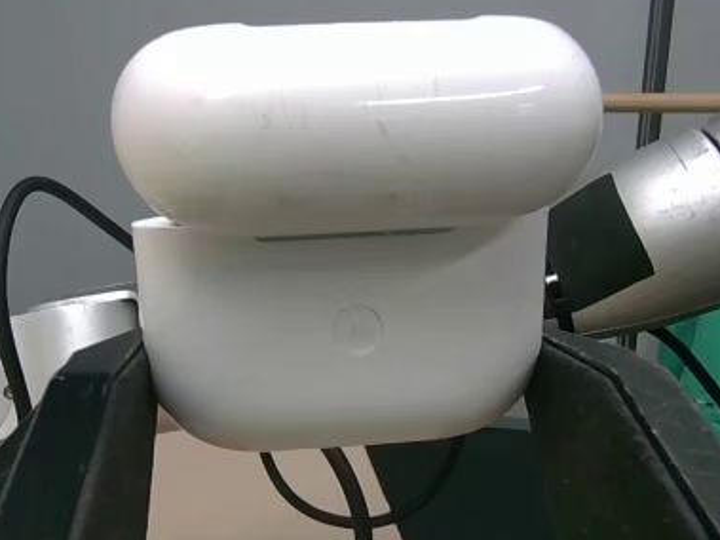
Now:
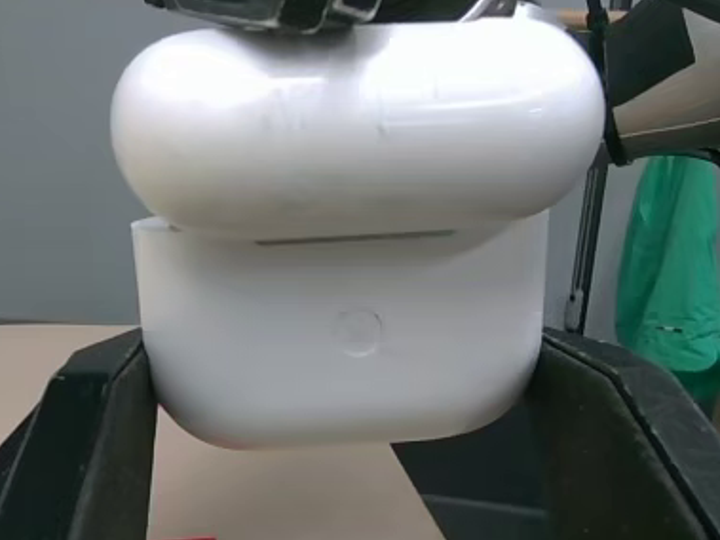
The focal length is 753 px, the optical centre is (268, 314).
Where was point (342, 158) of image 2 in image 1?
moved
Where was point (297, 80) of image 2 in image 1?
moved
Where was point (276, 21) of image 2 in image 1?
moved
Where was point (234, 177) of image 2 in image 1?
moved
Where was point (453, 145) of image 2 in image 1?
moved
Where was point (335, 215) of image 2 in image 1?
moved
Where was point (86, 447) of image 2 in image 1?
on the gripper
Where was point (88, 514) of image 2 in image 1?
on the gripper
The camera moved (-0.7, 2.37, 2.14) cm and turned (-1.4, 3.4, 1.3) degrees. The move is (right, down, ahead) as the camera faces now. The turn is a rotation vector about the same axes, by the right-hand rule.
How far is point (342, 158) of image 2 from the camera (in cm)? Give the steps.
Match in image 1: it moved, so can't triangulate
Depth by eye ≈ 7.0 cm
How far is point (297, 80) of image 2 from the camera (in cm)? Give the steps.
Match in image 1: it moved, so can't triangulate
Depth by eye ≈ 6.9 cm
